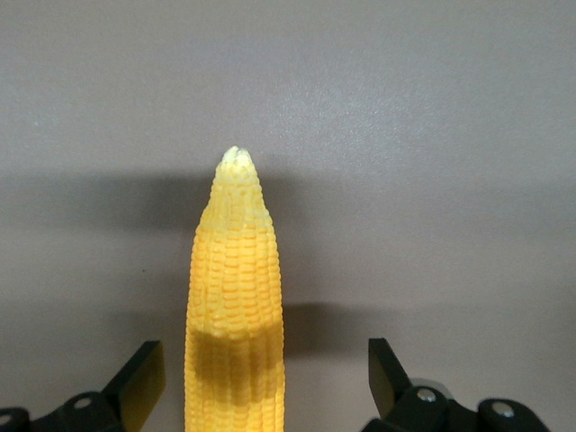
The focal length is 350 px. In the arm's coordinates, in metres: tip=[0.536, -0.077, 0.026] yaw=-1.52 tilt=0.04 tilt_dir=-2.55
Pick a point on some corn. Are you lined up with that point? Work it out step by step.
Corn: pixel (237, 296)
Spot straight below the gripper: (267, 344)
Error right in the image ~ -0.012 m
Error up in the image ~ 0.027 m
Image right, in the arm's axes = (cos(yaw), sin(yaw)) = (cos(-1.52), sin(-1.52)) = (0.051, -0.999)
Image up, in the arm's axes = (-sin(yaw), cos(yaw)) = (0.999, 0.051)
Move = error right * image right + error up * image up = -0.012 * (0.051, -0.999) + 0.027 * (0.999, 0.051) = (0.026, 0.013) m
Target = tip + move = (0.536, -0.077) + (0.026, 0.013) = (0.562, -0.064) m
Distance to move = sqrt(0.026**2 + 0.013**2) = 0.029 m
Lined up (within 0.02 m)? 0.029 >= 0.02, so no
